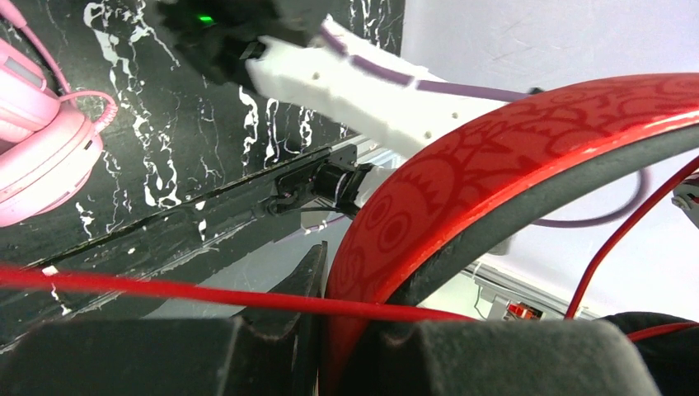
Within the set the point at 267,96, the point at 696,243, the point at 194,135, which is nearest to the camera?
the point at 267,96

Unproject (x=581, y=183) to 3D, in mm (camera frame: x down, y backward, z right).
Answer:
(-3, -64, 43)

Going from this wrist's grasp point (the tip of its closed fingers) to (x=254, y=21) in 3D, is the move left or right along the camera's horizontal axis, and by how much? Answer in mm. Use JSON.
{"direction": "left", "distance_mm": 54}

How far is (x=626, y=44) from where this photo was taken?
0.521 m

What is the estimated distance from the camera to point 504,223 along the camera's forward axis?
66mm

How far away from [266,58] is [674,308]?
75.6 centimetres

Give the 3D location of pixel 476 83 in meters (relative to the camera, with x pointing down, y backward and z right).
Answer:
(-0.227, -0.685, 0.259)

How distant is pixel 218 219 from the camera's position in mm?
491

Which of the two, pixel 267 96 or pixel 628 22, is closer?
pixel 267 96

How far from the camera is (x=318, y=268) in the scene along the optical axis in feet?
0.353

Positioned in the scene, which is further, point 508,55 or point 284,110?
point 508,55

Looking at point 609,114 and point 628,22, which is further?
point 628,22

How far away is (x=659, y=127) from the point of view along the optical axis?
2.44 inches

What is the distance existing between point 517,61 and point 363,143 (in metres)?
0.308

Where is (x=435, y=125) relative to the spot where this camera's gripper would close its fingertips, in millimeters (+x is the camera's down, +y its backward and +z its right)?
(-70, -95, 66)

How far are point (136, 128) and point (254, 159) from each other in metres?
0.165

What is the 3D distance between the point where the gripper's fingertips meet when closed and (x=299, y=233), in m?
0.504

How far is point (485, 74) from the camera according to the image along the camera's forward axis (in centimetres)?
65.5

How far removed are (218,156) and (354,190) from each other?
204 mm

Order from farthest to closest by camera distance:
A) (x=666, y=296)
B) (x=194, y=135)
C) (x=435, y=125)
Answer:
(x=666, y=296) → (x=194, y=135) → (x=435, y=125)

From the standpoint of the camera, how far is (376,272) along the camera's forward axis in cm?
7.4

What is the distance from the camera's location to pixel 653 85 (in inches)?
2.88

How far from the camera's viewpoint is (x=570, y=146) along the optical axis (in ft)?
0.207

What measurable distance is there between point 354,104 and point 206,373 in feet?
0.772

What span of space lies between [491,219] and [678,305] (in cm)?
76.7

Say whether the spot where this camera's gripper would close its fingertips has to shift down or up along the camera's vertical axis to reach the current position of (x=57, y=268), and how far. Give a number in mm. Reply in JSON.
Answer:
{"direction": "down", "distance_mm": 49}

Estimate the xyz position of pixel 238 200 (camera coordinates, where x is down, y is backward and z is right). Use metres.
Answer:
(-0.001, -0.506, -0.148)
